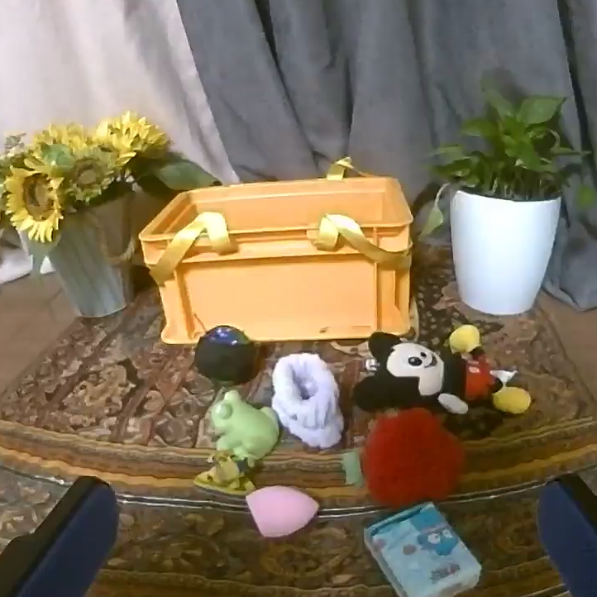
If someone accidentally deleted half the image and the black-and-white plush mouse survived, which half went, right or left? Left.
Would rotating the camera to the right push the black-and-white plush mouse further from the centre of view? No.
